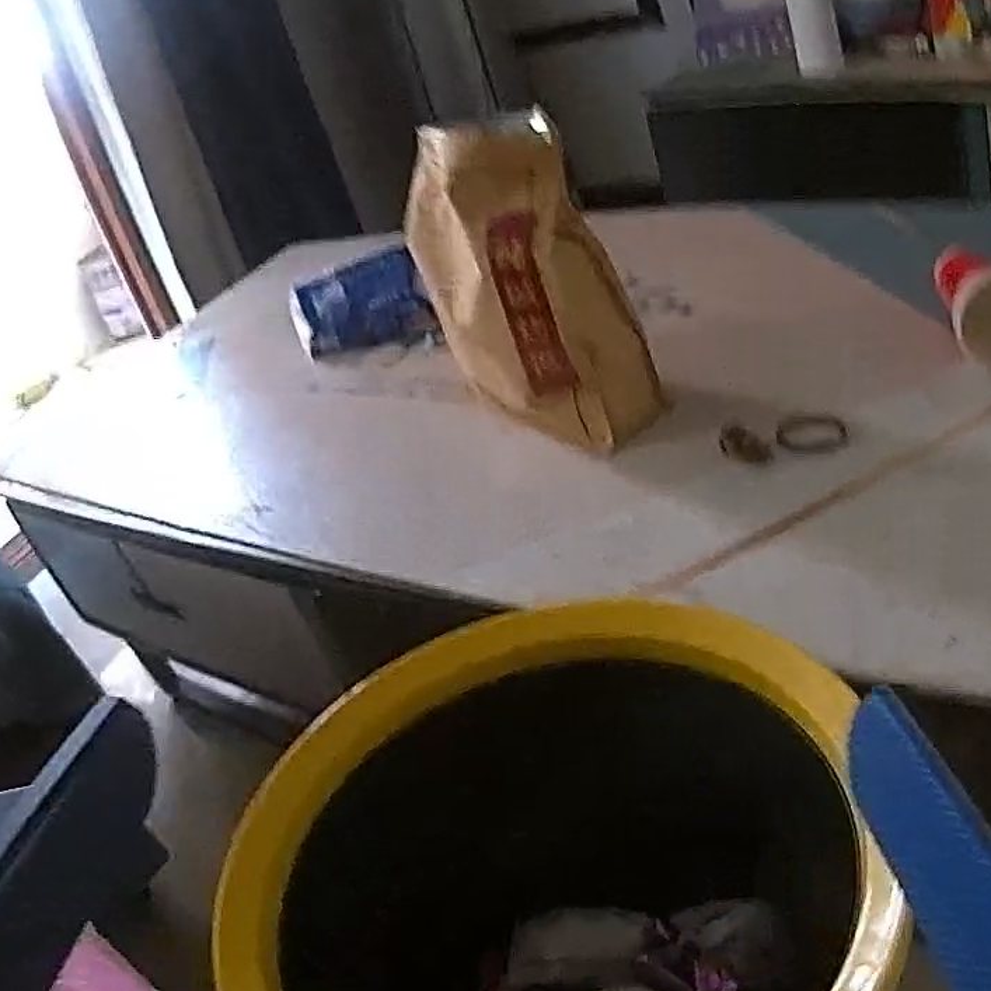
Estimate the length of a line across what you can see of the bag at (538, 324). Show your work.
Actual size ≈ 26.8 cm
Opposite edges: (451, 128), (595, 450)
Size in pixels = √((595 − 451)² + (450 − 128)²) = 353 px
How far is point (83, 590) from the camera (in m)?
1.071
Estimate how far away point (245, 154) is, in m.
1.824
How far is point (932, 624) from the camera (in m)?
0.429
